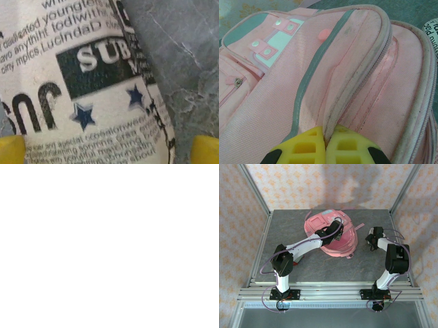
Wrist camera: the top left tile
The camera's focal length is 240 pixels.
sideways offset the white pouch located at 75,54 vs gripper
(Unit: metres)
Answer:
From here, 0.012 metres left.
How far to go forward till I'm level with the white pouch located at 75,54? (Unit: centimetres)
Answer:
Estimated 0.5 centimetres.
